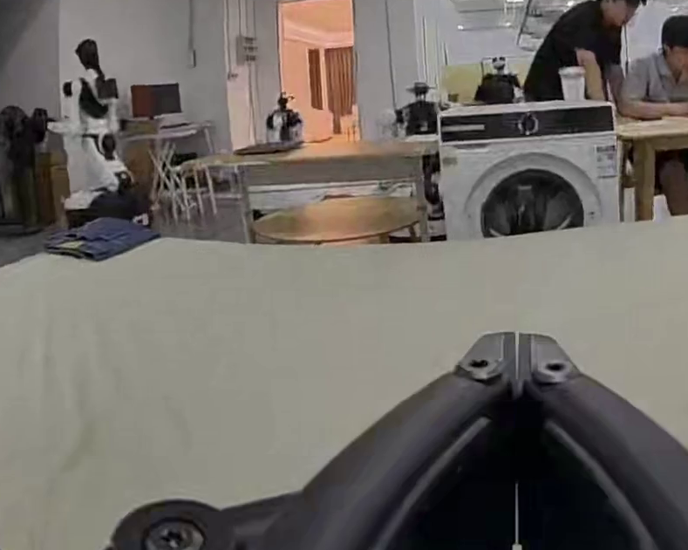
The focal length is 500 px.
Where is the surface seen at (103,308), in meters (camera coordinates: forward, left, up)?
(0.919, 0.463, -0.089)

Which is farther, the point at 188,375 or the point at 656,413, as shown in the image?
the point at 188,375

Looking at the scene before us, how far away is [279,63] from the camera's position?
6585mm

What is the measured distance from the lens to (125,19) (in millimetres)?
5206

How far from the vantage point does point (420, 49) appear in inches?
246.43

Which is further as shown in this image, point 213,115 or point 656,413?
point 213,115

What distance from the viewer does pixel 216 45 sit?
6024mm

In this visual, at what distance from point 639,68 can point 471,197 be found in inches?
47.91

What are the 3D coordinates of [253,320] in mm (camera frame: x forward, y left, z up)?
(843, 152, -79)

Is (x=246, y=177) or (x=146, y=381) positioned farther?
(x=246, y=177)

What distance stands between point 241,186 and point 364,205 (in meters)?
0.597

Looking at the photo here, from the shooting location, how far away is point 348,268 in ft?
3.496

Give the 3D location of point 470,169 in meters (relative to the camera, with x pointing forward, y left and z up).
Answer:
(1.539, -0.404, 0.336)

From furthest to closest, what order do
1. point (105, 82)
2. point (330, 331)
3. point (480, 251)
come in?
1. point (105, 82)
2. point (480, 251)
3. point (330, 331)

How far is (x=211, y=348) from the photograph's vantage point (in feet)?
2.485

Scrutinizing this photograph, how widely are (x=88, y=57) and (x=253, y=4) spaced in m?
3.593

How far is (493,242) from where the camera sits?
110.3 centimetres

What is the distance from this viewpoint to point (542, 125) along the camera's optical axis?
1.420 metres

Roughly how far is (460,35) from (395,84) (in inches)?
111.11

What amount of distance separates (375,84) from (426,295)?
600.3 centimetres

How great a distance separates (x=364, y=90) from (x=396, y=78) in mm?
465

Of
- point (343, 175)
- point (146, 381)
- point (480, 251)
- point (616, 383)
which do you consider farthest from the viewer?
point (343, 175)

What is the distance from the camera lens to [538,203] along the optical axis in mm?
1544
